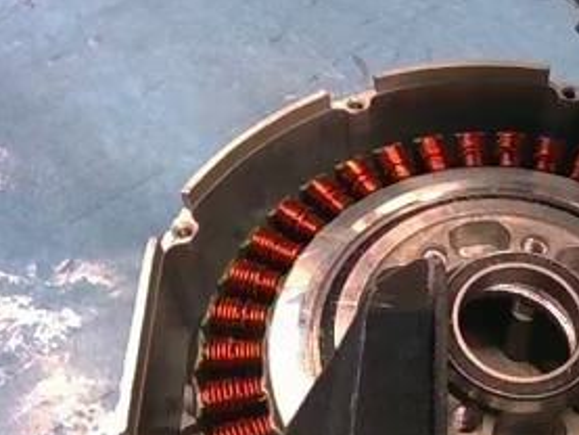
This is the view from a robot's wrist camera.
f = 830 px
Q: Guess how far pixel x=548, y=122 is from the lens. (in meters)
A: 0.135 m
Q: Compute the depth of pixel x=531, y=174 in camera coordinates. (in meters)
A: 0.125 m
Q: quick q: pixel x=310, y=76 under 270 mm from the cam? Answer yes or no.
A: Yes
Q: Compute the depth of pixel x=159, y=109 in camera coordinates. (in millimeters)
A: 184 mm
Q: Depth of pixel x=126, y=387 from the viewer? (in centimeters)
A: 10.7 cm
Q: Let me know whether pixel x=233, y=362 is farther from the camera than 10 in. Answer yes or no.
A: No
